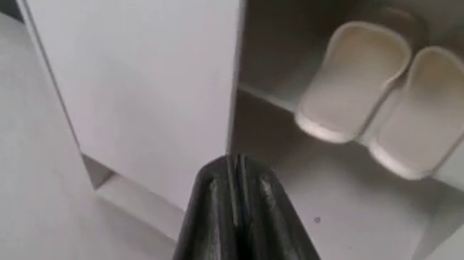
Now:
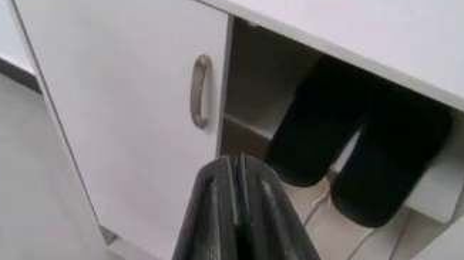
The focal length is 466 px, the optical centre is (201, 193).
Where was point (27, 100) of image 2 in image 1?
[7, 30]
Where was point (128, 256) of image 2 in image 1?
[122, 201]
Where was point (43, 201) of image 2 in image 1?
[16, 140]
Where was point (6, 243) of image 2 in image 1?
out of view
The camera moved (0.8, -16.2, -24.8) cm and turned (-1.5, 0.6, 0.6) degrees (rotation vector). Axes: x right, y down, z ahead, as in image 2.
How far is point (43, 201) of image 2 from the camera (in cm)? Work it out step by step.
In image 1: (16, 140)
Lens distortion: small
With the camera's turn undone = (16, 140) rotated by (1.5, -0.6, -0.6) degrees = (9, 129)
Disparity in y = 129 - 201 = -72 px
Pixels from centre = 129 - 193 = -64 px
Depth = (focal length × move down - pixels from centre × move ahead) / disparity = (466 × (-16.2) - (-64) × (-24.8)) / (-72) = (-7549.2 - 1587.2) / (-72) = -9136.4 / (-72) = 126.9 cm
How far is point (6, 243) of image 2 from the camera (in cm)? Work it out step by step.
In image 1: out of view, so can't triangulate
Depth by eye ≈ 123.0 cm
